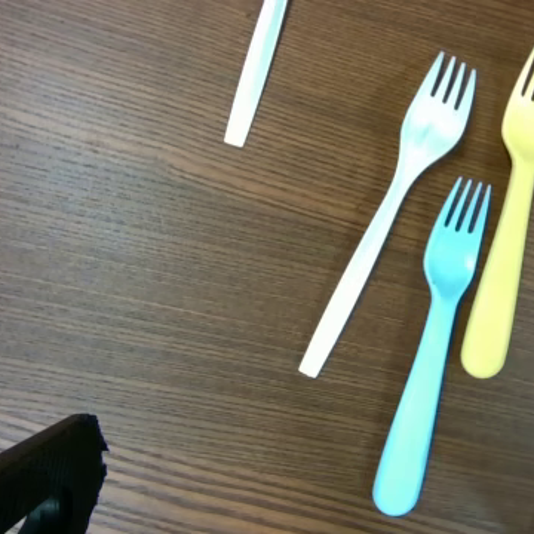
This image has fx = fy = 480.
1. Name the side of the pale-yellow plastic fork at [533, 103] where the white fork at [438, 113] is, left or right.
Left.
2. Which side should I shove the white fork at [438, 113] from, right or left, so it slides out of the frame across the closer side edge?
Left.
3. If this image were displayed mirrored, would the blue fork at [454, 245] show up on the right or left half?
Left.
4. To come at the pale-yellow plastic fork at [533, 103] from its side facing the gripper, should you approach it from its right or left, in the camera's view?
Left.
